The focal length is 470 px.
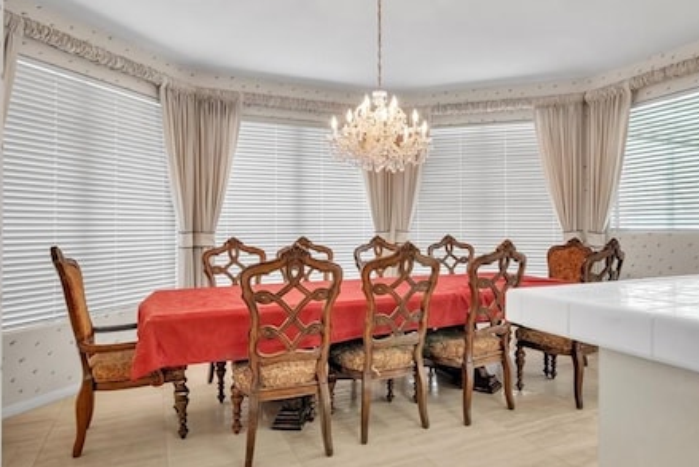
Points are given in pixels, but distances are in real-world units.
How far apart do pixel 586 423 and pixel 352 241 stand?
10.2 ft

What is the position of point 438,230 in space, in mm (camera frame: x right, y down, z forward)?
(1023, -36, 5284)

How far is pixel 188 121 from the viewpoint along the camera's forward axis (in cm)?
446

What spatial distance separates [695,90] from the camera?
3.76 meters

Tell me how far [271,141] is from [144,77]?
1306 millimetres

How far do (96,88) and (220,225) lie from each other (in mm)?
1532

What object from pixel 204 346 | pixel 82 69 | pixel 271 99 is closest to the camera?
pixel 204 346

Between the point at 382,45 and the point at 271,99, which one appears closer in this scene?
the point at 382,45

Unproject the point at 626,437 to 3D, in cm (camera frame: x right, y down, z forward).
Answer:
(43, 32, 70)

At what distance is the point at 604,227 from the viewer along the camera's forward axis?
14.6 ft

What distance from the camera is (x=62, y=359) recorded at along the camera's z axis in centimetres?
361

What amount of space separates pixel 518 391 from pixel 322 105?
3.42m

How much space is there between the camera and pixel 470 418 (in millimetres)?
2805

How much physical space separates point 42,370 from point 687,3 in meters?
5.11

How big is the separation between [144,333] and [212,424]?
0.88 meters

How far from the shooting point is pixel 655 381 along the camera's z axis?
0.65 metres

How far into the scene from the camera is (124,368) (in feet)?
8.42

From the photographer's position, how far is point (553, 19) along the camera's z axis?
3.36 metres

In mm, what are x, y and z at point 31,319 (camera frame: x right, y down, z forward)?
(-2135, 584, 3411)

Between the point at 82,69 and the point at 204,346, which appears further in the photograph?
the point at 82,69

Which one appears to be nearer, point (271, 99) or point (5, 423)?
point (5, 423)

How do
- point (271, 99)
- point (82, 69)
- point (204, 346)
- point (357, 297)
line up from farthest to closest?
point (271, 99), point (82, 69), point (357, 297), point (204, 346)

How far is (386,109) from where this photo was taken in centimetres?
317
